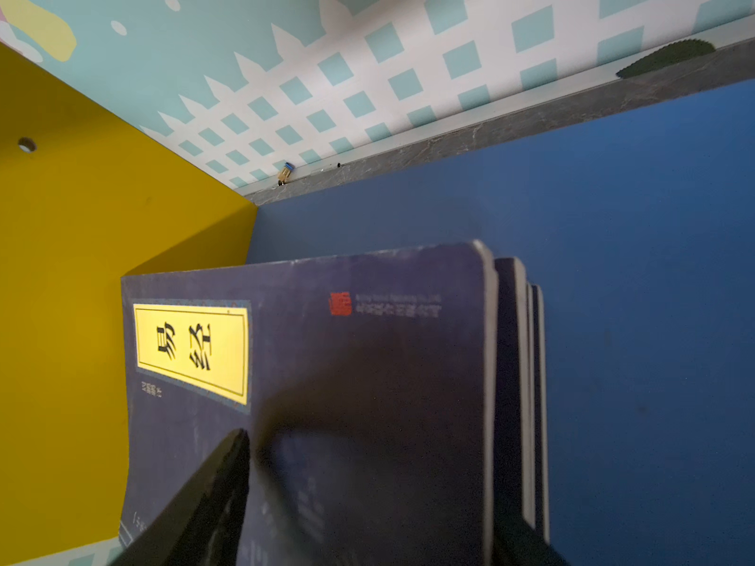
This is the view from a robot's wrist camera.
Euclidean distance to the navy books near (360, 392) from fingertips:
3 cm.
